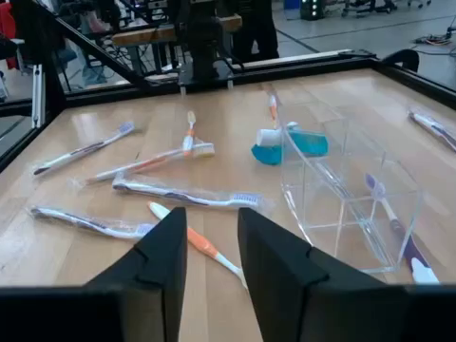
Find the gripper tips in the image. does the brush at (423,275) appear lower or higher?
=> lower
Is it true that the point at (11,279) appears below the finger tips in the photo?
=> yes
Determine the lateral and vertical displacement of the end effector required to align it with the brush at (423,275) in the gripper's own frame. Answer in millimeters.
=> right by 170; down by 102
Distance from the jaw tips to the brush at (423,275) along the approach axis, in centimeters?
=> 9.5
